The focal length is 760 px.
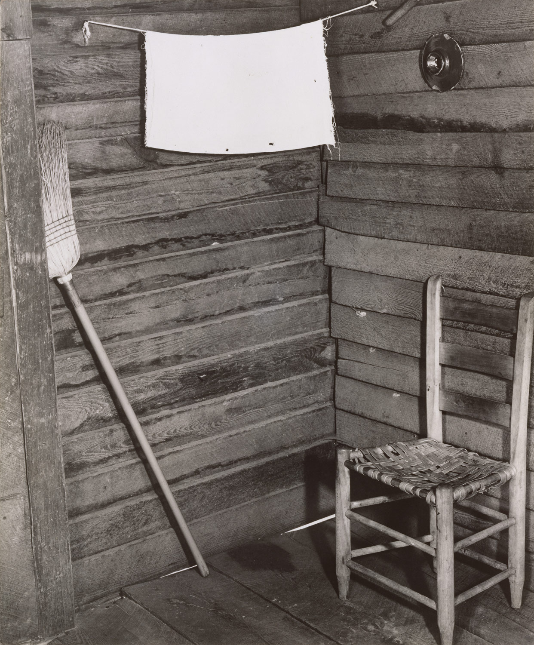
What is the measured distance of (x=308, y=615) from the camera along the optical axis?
100 inches

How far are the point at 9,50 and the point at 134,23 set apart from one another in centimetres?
52

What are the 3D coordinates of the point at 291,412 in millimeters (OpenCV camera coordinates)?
(99, 367, 3117)

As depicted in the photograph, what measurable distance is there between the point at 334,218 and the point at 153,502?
129 centimetres

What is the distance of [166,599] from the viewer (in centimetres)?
266

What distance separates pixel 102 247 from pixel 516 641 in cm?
182

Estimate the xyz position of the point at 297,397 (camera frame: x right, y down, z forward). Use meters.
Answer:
(0.13, 0.31, 3.13)

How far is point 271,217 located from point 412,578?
1.42m

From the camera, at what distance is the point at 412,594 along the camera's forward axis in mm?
2289

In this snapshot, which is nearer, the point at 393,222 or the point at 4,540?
the point at 4,540

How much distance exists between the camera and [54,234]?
2348mm

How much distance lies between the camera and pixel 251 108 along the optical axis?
104 inches

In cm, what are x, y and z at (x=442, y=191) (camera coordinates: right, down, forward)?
(60, -45, 262)

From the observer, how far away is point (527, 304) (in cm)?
236

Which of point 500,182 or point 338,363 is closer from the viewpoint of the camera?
point 500,182

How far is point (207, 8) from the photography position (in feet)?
8.66

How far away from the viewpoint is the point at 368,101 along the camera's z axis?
2.76 metres

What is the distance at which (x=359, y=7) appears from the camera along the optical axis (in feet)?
8.77

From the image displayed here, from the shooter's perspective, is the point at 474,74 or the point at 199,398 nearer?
the point at 474,74

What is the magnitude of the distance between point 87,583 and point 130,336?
87 cm

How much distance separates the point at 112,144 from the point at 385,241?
1.05m
